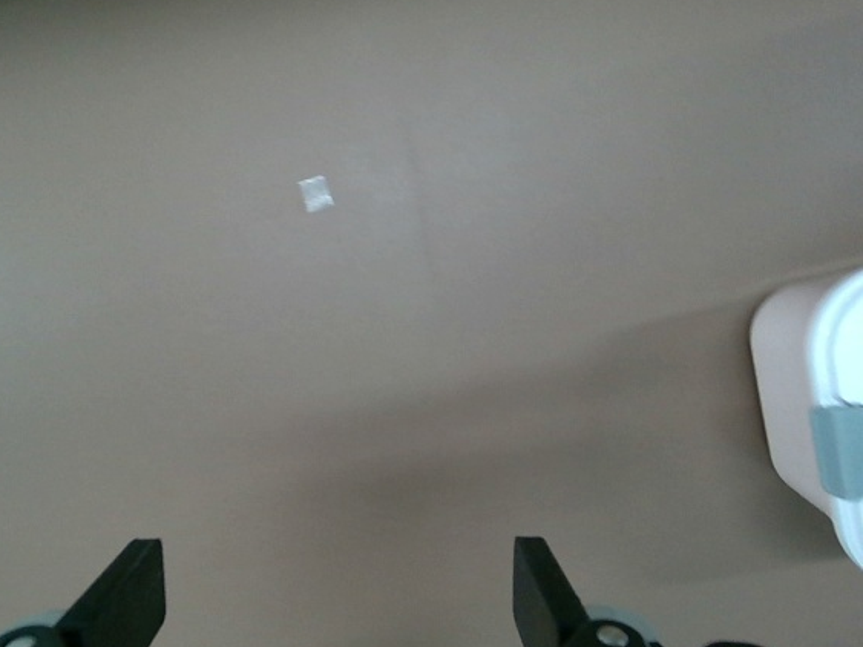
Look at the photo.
Turn the image a quarter turn anticlockwise: which of the grey clip at (837, 426) or the small white scrap at (316, 193) is then nearer the right-hand edge? the grey clip
Which way, left or right, should you tell someone standing in front of the camera and facing it to turn so the grey clip at (837, 426) is straight ahead? left
Which side of the image, left or right, is farther from the grey clip at (837, 426)? left
If this photo were flipped upside down, would the small white scrap at (316, 193) appear below the grey clip at (837, 426)? yes
